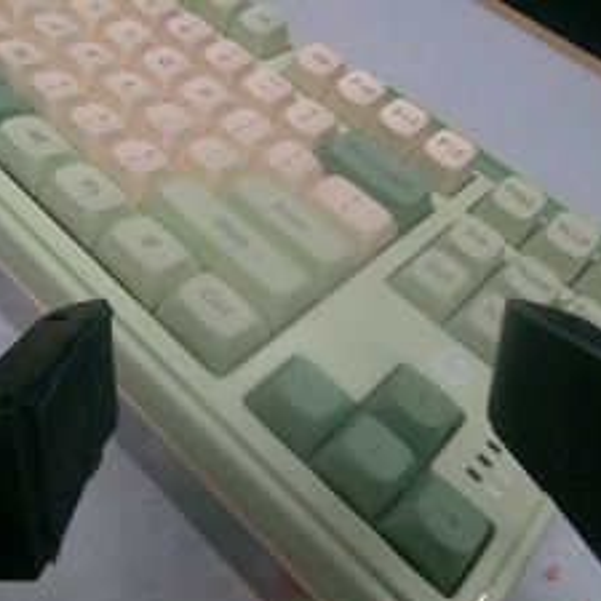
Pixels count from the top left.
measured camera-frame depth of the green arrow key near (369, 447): 12.1 cm
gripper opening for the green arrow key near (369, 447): 1.7 cm
